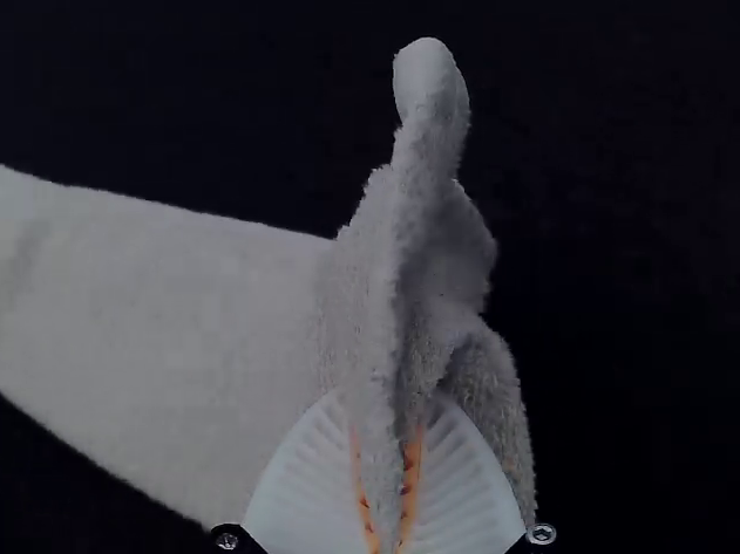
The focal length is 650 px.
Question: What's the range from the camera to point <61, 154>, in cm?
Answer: Its depth is about 33.4 centimetres.

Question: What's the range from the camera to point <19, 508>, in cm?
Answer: Its depth is about 24.0 centimetres.

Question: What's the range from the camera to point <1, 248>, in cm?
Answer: Its depth is about 29.8 centimetres.

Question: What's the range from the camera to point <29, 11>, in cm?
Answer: Its depth is about 46.3 centimetres.

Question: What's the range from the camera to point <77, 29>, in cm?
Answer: Its depth is about 40.4 centimetres.

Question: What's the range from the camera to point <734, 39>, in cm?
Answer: Its depth is about 23.9 centimetres.

